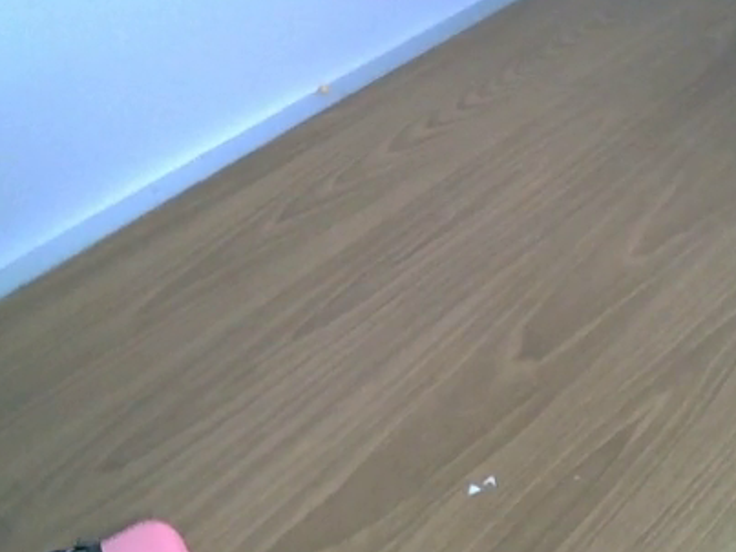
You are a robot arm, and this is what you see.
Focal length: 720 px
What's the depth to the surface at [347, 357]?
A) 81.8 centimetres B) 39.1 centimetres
B
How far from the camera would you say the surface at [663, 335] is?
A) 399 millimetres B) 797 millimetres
A
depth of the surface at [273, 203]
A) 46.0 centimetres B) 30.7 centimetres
A
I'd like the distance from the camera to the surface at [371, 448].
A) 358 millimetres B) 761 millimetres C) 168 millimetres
A
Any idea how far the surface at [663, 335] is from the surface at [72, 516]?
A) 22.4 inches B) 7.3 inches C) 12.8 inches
C
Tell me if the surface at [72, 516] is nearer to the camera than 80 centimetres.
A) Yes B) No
A
